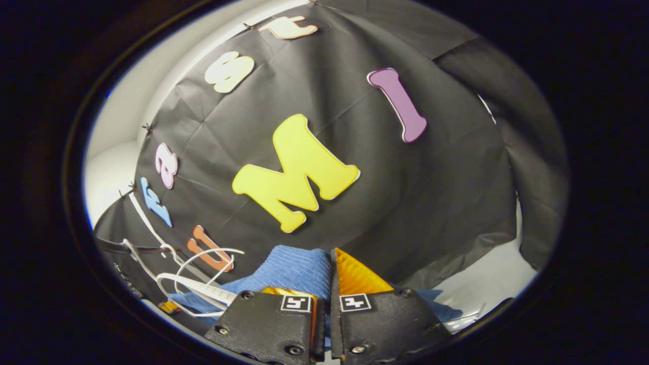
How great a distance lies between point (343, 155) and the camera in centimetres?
46.4

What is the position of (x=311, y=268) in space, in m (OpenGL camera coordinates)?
(-0.010, -0.064, -0.098)

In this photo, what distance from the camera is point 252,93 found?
417 mm

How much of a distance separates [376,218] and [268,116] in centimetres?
51.9

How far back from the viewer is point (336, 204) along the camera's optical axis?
49.9 centimetres

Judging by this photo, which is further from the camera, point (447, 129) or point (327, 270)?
point (447, 129)

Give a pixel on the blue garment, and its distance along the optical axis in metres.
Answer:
[296,266], 0.100 metres

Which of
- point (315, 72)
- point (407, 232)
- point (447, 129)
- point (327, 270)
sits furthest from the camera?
point (407, 232)

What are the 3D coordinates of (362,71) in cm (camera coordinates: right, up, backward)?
(12.2, 43.3, -39.7)

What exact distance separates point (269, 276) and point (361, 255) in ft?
1.93

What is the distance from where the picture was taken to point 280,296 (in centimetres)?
6.0

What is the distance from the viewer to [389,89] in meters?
0.41

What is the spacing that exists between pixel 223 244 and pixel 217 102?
25.61 inches

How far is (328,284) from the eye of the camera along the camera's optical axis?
8.4 cm

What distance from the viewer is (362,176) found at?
477mm

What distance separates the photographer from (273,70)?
0.40 meters

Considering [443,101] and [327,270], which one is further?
[443,101]

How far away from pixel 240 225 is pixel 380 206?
19.91 inches
